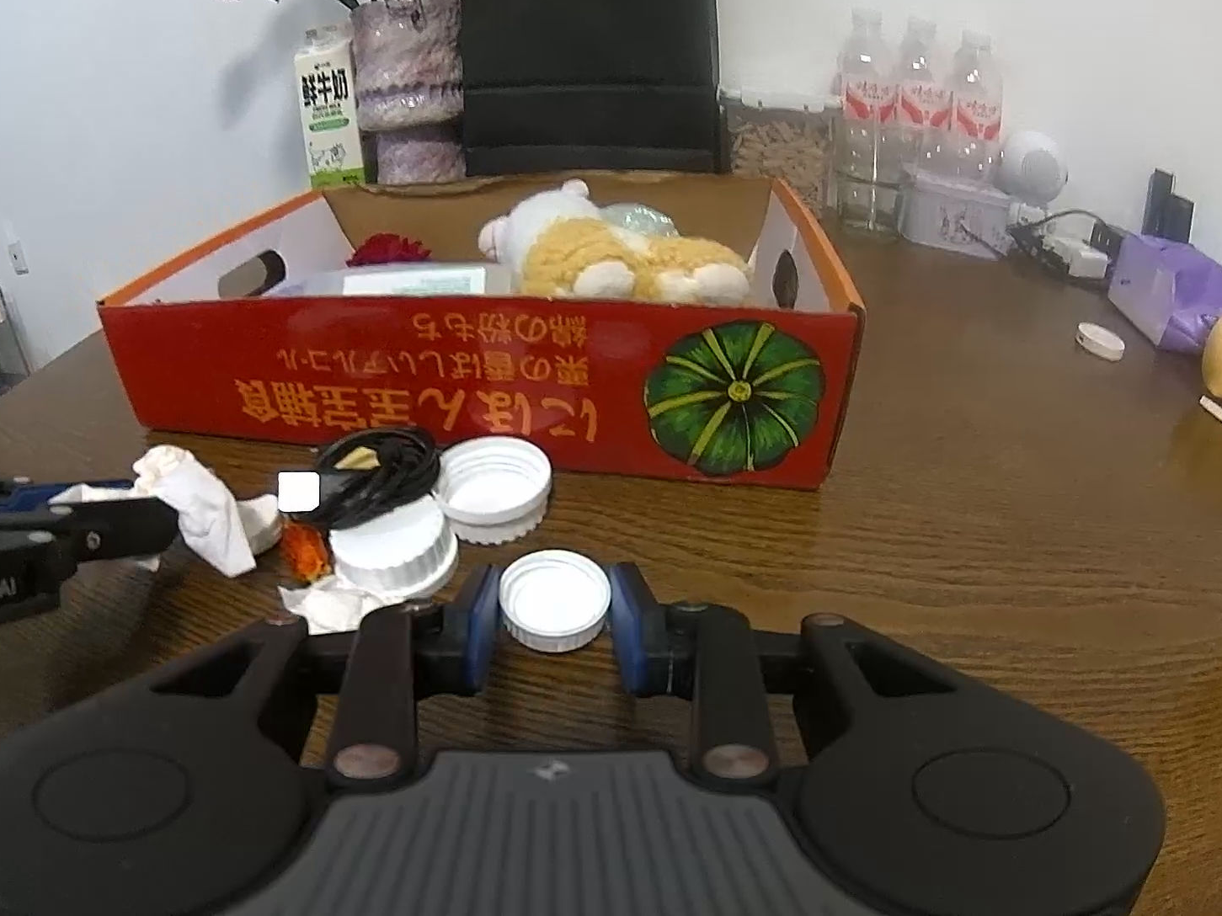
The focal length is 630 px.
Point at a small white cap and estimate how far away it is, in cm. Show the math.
Position in the image: (551, 594)
Opposite edges: (554, 550), (554, 652)
Size in the image = 652 - 550 = 102 px
Actual size ≈ 2.7 cm
Distance = focal length * actual size / size in the image = 630 * 2.7 / 102 = 16.7 cm
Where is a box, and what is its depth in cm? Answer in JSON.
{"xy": [616, 386], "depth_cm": 20.9}
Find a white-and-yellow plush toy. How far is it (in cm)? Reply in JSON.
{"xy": [555, 241], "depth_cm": 25.3}
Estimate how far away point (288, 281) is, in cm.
38.0
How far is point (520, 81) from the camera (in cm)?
55.6
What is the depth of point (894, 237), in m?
0.50
